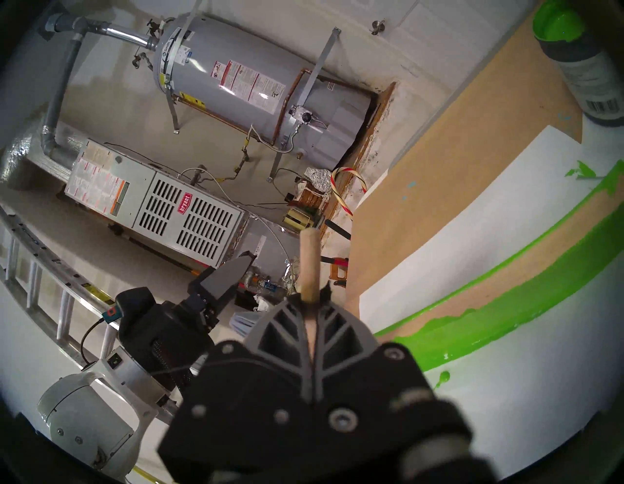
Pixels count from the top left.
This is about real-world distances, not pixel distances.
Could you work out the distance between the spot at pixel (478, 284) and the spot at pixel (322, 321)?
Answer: Approximately 10.2 centimetres.
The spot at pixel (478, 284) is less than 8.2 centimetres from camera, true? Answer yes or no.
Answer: No.
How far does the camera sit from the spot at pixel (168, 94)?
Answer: Approximately 149.0 centimetres.
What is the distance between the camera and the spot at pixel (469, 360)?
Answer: Approximately 15.0 centimetres.
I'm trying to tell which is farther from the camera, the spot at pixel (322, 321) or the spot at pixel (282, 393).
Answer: The spot at pixel (322, 321).
